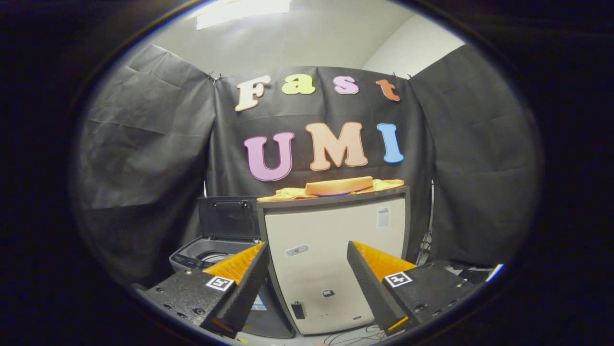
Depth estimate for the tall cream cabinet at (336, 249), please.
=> That's 31.2 cm.
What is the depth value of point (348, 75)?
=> That's 89.0 cm.
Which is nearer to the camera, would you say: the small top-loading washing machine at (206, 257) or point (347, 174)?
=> The small top-loading washing machine at (206, 257) is closer to the camera.
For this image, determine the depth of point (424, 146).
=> Its depth is about 84.4 cm.
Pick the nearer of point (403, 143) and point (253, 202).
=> Point (253, 202) sits closer.
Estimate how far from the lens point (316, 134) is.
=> That's 81.5 cm.
